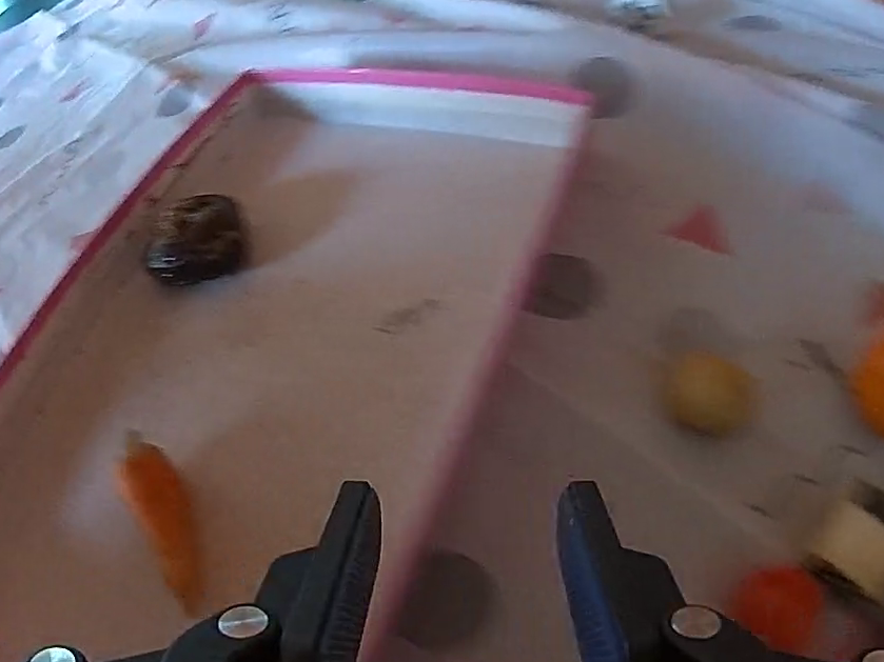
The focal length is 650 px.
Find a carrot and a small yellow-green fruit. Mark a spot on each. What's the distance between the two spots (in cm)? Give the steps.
Carrot: at (151, 482), depth ≈ 19.4 cm
Small yellow-green fruit: at (706, 392), depth ≈ 19.0 cm
Offset in the image plane ≈ 18.2 cm
Depth offset = 19.4 − 19.0 = 0.4 cm
Distance = √(offset in the image plane² + depth offset²) = √(18.2² + 0.4²) = 18.2 cm
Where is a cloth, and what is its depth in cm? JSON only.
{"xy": [800, 168], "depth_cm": 25.5}
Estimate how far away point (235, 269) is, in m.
0.261
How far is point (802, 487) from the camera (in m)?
0.185
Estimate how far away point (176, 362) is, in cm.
23.7
